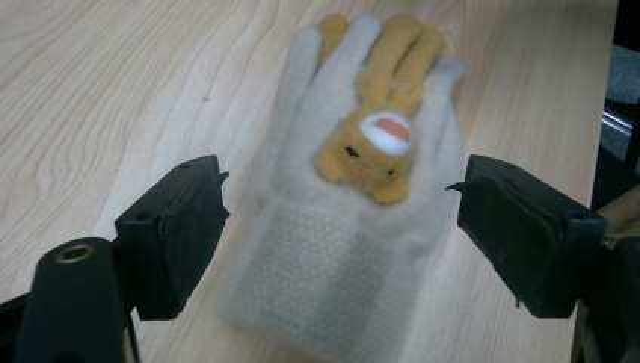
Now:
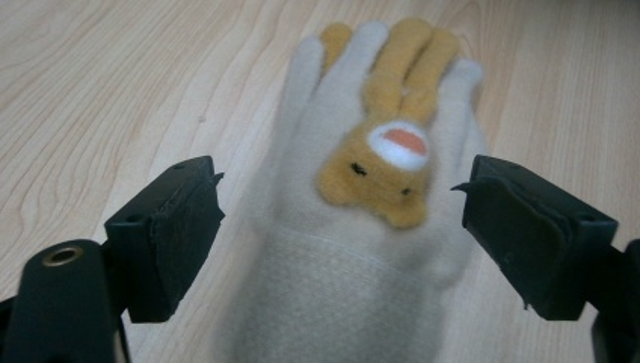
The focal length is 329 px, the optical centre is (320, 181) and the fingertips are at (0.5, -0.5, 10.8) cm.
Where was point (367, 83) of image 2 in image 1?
[361, 75]
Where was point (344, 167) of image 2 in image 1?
[339, 149]
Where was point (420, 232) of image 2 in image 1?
[401, 207]
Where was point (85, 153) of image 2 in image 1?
[95, 126]
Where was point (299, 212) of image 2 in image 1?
[299, 186]
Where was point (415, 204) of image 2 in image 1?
[398, 184]
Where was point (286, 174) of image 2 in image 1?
[287, 153]
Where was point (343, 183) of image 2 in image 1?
[338, 163]
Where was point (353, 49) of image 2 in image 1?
[349, 41]
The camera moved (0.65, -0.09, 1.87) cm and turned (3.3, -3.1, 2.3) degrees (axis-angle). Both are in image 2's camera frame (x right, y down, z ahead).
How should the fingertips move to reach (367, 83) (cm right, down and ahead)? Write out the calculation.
Match in image 1: (361, 75)
Lens distortion: small, but the shift is too small to rely on once the turn is undone
Estimated depth ≈ 15.4 cm
Right of the camera = (x - centre x) * depth / focal length = (367 - 320) * 15.4 / 329 = 2.2 cm
Down from the camera = (y - centre y) * depth / focal length = (83 - 181) * 15.4 / 329 = -4.6 cm
From the fingertips = (right, down, depth) - fingertips = (2.2, -4.6, 15.4) - (0.5, -0.5, 10.8) = (1.7, -4.1, 4.6) cm
Would closing now pinch that exact spot? no
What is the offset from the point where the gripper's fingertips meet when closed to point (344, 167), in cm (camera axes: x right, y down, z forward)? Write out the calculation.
Match in image 1: (339, 149)
Lens distortion: small
Without the rotation = (339, 149) rotated by (-3.3, 3.1, -2.3) degrees = (356, 167)
Parallax in x = 356 - 344 = 12 px
Pixels from centre = 356 - 320 = 36 px
Depth = (focal length * move right - pixels from centre * move ahead) / parallax = (329 * 0.65 - 36 * 1.87) / 12 = (213.85 - 67.32) / 12 = 146.53 / 12 = 12.2 cm
Right of the camera = (x - centre x) * depth / focal length = (344 - 320) * 12.2 / 329 = 0.9 cm
Down from the camera = (y - centre y) * depth / focal length = (167 - 181) * 12.2 / 329 = -0.5 cm
From the fingertips = (right, down, depth) - fingertips = (0.9, -0.5, 12.2) - (0.5, -0.5, 10.8) = (0.4, 0.0, 1.4) cm
Would closing now pinch that exact spot? maybe
